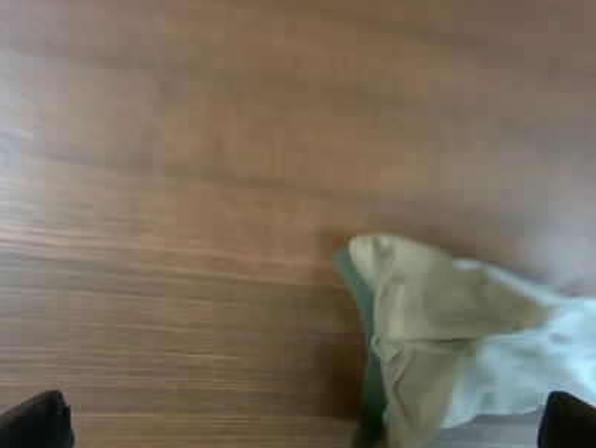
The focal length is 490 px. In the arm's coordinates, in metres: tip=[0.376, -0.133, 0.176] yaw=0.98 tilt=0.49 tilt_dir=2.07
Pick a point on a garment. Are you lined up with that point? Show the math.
Garment: at (482, 342)
Going straight down, the gripper lands at: (229, 293)
Offset right in the image ≈ 0.162 m
Offset up in the image ≈ -0.035 m
Image right, in the arm's axes = (cos(yaw), sin(yaw)) = (cos(0.98), sin(0.98)) = (0.557, 0.830)
Image up, in the arm's axes = (-sin(yaw), cos(yaw)) = (-0.830, 0.557)
Move = offset right × image right + offset up × image up = 0.162 × (0.557, 0.830) + (-0.035) × (-0.830, 0.557) = (0.119, 0.115) m
New position = tip + move = (0.376, -0.133) + (0.119, 0.115) = (0.495, -0.018) m
Length of the move = √(0.119² + 0.115²) = 0.165 m
Lined up (within 0.02 m)? 0.165 ≥ 0.02, so no
